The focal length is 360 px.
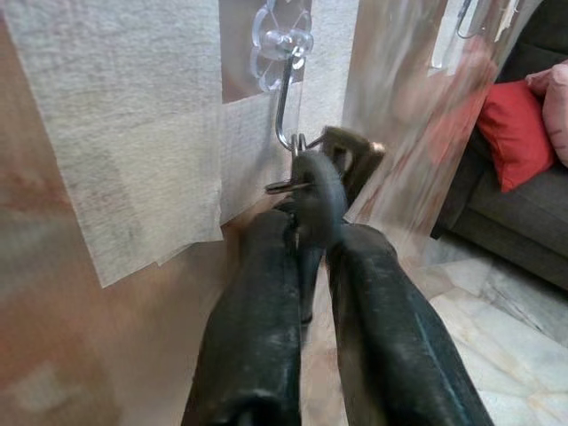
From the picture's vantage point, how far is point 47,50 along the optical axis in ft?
0.174

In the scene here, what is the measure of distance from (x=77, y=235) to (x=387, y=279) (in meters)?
0.059

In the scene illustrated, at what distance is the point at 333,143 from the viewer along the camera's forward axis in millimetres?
97

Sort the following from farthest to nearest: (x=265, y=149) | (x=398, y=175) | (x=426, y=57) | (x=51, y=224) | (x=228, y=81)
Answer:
1. (x=398, y=175)
2. (x=426, y=57)
3. (x=265, y=149)
4. (x=228, y=81)
5. (x=51, y=224)

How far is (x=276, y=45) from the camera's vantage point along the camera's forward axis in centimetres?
9.0

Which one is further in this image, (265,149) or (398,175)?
(398,175)

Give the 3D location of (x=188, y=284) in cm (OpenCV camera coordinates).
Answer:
(-2.7, 1.9, 9.8)

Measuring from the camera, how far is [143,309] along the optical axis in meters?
0.089

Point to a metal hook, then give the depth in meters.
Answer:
(281, 98), 0.098 meters

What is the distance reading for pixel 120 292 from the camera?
81mm

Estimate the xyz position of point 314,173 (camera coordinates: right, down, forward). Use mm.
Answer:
(7, -10, 87)

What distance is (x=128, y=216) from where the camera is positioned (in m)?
0.075

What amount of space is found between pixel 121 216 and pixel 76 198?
1.0 cm

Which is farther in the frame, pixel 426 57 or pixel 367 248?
pixel 426 57

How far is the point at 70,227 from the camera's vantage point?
0.217ft

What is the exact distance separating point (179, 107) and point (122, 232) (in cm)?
2.9

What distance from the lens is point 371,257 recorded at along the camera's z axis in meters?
0.074
